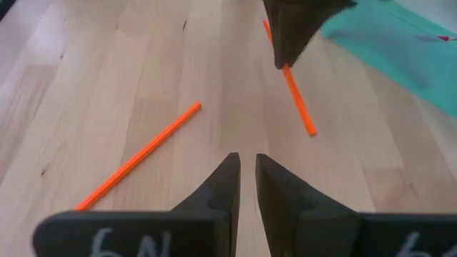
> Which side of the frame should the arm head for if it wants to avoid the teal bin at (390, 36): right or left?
left
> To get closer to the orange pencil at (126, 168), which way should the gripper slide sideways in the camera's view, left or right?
left
